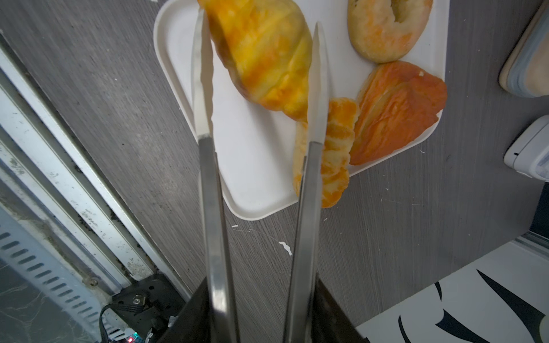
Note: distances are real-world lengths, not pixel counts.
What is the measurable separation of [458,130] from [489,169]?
0.421 feet

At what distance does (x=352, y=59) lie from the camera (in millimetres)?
217

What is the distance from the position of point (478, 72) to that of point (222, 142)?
0.362 m

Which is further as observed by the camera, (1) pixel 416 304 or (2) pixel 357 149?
(1) pixel 416 304

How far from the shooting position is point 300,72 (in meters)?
0.123

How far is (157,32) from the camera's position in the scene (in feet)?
0.532

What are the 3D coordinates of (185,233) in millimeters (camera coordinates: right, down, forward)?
(-96, 71, 243)

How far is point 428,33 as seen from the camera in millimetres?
227

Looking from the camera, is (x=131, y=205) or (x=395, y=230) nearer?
(x=131, y=205)

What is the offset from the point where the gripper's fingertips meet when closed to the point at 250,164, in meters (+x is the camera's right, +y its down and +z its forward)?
(-0.014, -0.061, 0.136)

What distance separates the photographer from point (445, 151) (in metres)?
0.304

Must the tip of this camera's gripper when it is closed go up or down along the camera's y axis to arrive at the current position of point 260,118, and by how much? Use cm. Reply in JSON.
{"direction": "up", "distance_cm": 10.8}

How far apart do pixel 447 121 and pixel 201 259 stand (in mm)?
401

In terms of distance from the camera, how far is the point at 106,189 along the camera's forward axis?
0.204 metres

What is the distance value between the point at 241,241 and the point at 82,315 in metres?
0.215

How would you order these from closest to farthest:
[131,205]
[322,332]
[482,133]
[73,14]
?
[322,332]
[73,14]
[131,205]
[482,133]

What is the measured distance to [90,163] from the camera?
19.3 centimetres

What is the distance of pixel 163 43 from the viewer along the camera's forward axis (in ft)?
0.558

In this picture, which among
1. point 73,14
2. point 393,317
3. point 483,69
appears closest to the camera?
point 73,14

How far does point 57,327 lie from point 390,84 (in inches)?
18.92

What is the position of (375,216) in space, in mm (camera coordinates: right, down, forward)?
(187, 66, 315)

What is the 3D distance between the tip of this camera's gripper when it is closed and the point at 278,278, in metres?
0.241

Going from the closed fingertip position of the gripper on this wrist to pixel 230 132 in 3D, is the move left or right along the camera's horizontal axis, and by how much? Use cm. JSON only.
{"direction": "left", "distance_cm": 3.4}

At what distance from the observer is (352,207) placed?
29.5 centimetres

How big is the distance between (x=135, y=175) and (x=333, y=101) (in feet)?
0.713

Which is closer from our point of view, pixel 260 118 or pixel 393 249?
pixel 260 118

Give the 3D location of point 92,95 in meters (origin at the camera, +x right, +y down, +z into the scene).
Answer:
(-0.154, -0.067, 0.175)
